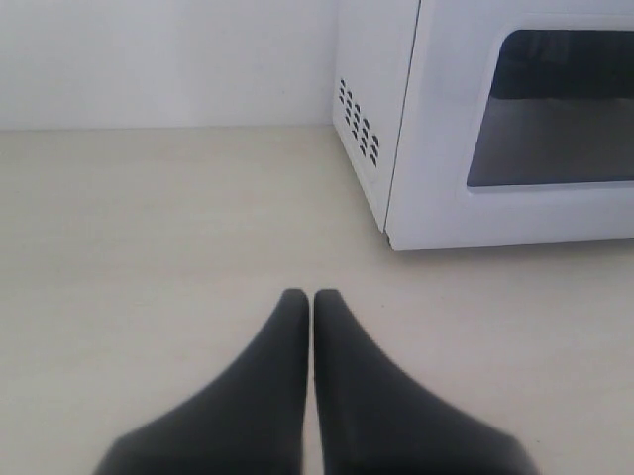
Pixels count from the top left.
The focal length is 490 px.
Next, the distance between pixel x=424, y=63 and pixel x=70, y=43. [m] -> 0.442
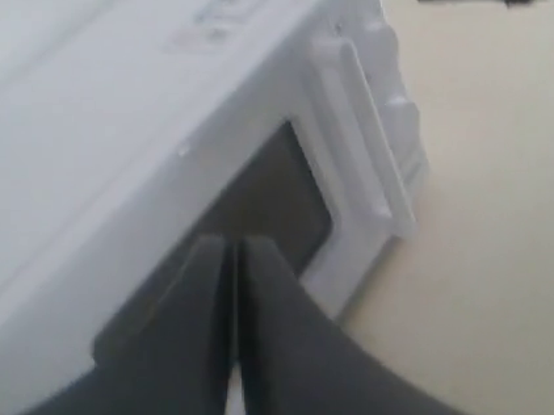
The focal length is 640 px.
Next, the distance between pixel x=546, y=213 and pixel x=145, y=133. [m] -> 0.372
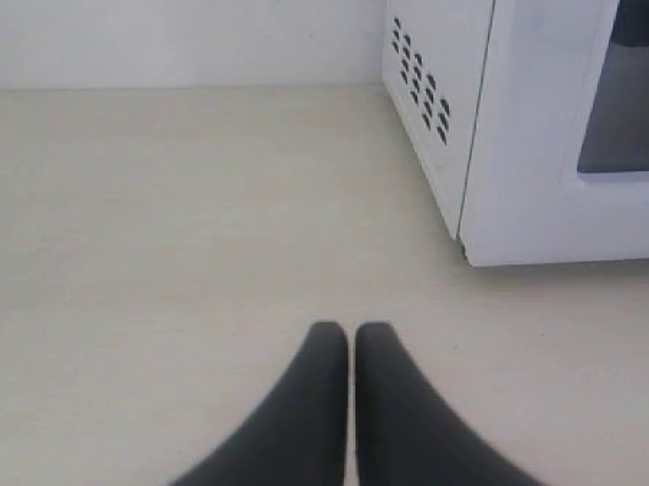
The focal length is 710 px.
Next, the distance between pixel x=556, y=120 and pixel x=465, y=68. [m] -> 0.063
